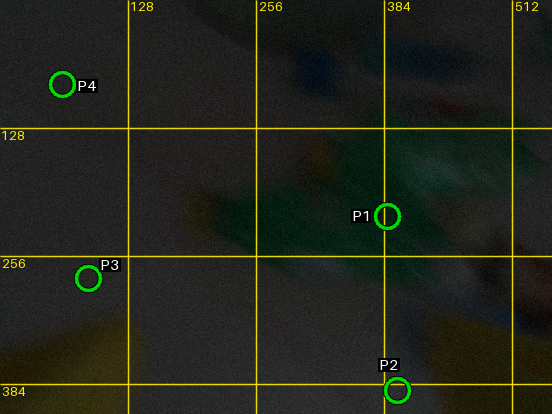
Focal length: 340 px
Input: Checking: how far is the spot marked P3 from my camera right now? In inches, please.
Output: About 8.7 in.
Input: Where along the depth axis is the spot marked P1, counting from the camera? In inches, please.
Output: About 8.1 in.
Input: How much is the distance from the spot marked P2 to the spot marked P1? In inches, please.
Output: About 5.3 in.
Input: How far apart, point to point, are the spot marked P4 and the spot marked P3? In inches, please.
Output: About 5.4 in.
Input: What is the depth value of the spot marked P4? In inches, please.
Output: About 9.4 in.
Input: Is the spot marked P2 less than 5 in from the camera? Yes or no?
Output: No.
